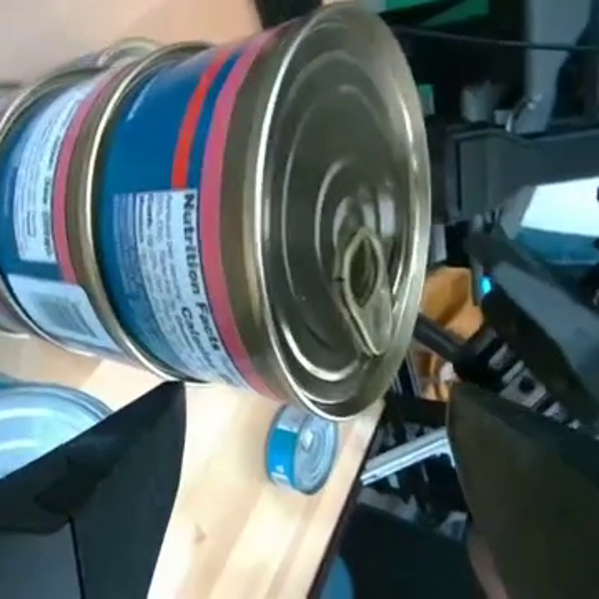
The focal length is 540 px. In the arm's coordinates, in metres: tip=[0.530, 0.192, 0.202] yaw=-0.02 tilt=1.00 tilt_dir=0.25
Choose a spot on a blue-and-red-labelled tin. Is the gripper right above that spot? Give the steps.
Blue-and-red-labelled tin: pixel (255, 223)
Spot straight below the gripper: (305, 399)
Offset right in the picture ~ -0.016 m
Offset up in the picture ~ 0.036 m
Picture right, in the arm's axes = (cos(yaw), sin(yaw)) = (cos(-0.02), sin(-0.02)) = (1.000, -0.020)
Picture up, in the arm's axes = (-sin(yaw), cos(yaw)) = (0.020, 1.000)
Move = offset right * picture right + offset up * picture up = -0.016 * (1.000, -0.020) + 0.036 * (0.020, 1.000) = (-0.015, 0.036) m
New position = tip + move = (0.530, 0.192) + (-0.015, 0.036) = (0.515, 0.228) m
Distance to move = sqrt((-0.015)**2 + 0.036**2) = 0.039 m
Lined up (within 0.02 m)? 0.039 >= 0.02, so no
